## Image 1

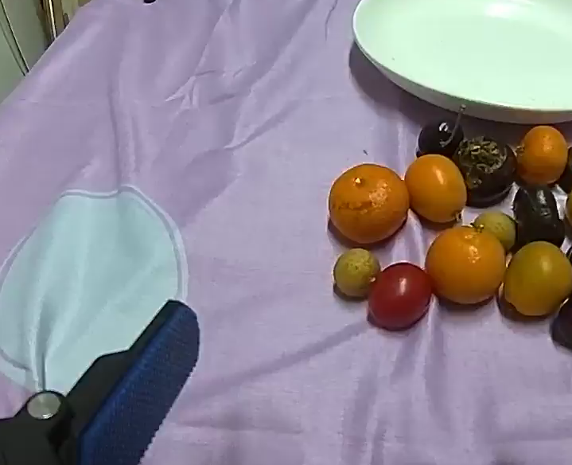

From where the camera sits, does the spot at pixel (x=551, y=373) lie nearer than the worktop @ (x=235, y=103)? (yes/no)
Yes
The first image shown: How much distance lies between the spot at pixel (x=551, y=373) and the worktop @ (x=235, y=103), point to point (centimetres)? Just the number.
29.4
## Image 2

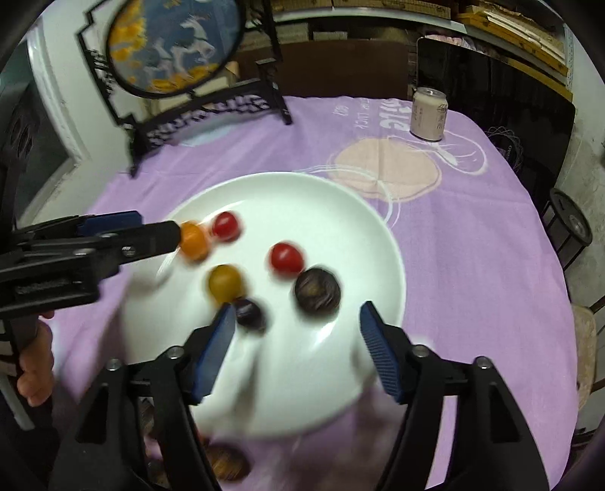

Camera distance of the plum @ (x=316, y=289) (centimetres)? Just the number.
17.1
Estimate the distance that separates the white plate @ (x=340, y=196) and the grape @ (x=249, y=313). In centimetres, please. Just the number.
14.2
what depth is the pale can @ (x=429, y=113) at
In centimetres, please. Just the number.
29.7
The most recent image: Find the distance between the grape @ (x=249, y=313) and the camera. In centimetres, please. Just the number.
16.2
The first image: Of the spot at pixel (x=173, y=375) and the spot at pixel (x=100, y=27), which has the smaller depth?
spot at pixel (x=173, y=375)
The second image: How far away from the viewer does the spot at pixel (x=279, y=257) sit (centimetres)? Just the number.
19.0
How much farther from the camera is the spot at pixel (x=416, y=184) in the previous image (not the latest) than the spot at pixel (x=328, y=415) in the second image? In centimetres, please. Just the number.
15.4
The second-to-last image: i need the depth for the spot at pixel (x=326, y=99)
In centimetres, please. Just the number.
36.8
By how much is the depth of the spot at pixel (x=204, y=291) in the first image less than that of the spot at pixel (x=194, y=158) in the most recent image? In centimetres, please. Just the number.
12.9
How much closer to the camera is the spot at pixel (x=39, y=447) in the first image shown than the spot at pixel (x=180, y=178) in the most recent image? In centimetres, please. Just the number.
29.2
